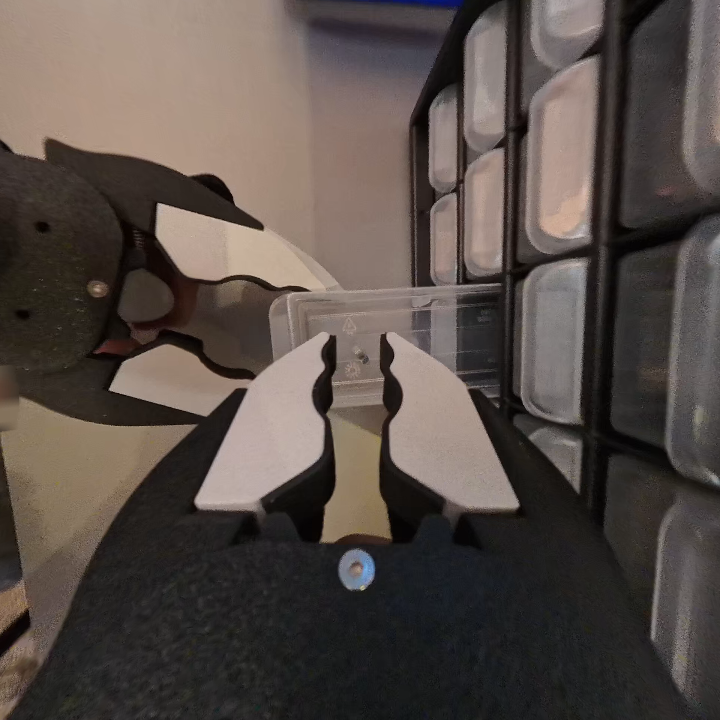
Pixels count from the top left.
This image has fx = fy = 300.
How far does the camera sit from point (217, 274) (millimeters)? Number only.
132
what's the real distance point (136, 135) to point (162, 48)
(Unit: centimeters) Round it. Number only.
6
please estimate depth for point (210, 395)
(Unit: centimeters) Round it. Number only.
14
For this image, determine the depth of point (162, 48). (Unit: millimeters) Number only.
205
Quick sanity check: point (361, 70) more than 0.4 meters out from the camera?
nope
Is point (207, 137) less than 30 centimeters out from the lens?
yep
